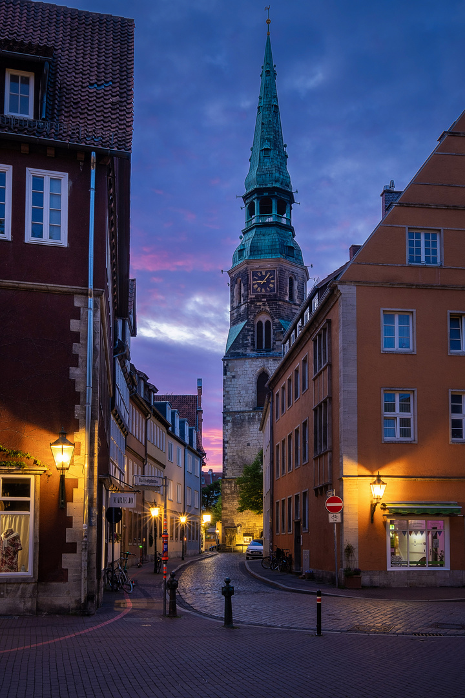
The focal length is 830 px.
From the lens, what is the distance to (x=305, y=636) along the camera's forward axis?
14.7 meters

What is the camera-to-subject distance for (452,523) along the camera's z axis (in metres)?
26.0

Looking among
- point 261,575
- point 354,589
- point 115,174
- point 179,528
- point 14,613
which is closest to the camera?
point 14,613

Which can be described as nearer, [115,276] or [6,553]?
[6,553]

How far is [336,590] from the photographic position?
24.6m

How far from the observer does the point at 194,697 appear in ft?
31.0

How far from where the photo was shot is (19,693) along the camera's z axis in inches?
373

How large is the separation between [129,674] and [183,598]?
12.4 metres

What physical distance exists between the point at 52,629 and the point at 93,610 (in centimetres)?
227

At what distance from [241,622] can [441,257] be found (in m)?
15.8

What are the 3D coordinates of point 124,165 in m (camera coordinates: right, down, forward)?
(-3.06, -5.19, 23.55)

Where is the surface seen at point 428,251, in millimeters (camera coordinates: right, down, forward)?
(6627, -3308, 28172)

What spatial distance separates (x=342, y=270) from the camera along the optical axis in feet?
97.1

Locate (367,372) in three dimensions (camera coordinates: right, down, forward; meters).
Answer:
(4.34, 0.76, 26.75)

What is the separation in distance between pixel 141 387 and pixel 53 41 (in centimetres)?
3081

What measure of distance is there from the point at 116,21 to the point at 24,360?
29.2 feet

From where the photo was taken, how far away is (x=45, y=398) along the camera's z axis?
17.2 m

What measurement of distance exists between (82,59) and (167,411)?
140 feet

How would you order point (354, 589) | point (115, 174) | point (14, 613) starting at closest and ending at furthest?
point (14, 613) < point (115, 174) < point (354, 589)

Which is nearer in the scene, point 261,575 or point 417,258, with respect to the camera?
point 417,258

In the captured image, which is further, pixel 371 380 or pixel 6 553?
pixel 371 380

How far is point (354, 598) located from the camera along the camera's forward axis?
2217cm

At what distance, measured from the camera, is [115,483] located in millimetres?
32062
